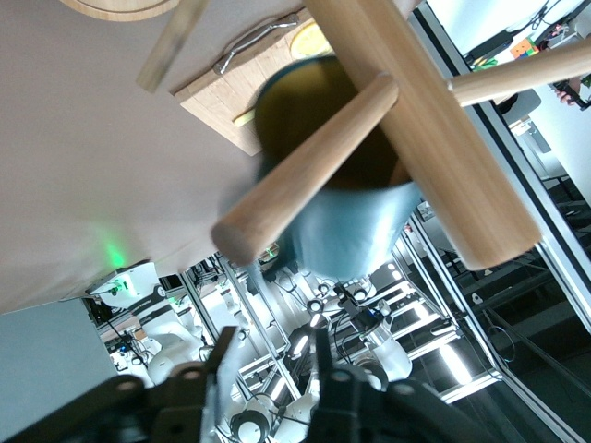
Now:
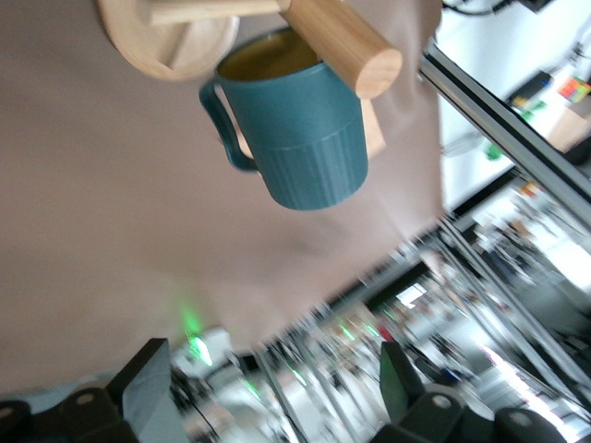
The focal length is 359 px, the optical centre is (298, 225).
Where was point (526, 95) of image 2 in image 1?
[486, 54]
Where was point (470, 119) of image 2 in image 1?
hidden
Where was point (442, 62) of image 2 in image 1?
[432, 24]
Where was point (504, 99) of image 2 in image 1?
[466, 55]
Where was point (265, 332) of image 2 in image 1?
[194, 260]
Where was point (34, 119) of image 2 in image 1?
out of view
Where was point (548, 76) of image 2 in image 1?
[510, 37]
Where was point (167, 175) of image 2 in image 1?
[101, 129]
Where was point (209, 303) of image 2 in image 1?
[137, 241]
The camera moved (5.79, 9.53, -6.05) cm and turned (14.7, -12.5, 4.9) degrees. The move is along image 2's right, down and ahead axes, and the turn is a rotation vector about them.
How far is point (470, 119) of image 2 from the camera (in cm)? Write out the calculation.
In image 1: hidden, so can't triangulate
Estimated depth ≈ 60.8 cm
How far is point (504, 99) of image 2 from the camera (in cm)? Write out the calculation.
In image 1: (466, 55)
Lens distortion: small
Without the rotation = (466, 55) rotated by (-14.7, 12.5, -4.9) degrees = (539, 127)
Parallax in x = 539 - 504 = 35 px
Pixels from centre = 539 - 298 = 241 px
Depth = (focal length * move right - pixels from centre * move ahead) / parallax = (359 * 5.79 - 241 * (-6.05)) / 35 = (2078.61 - (-1458.05)) / 35 = 3536.66 / 35 = 101.0 cm
